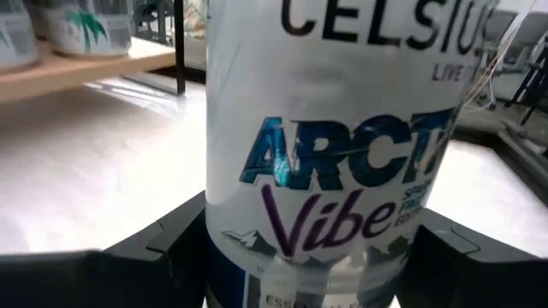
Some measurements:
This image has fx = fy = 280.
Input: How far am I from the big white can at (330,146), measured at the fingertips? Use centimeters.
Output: 6.1
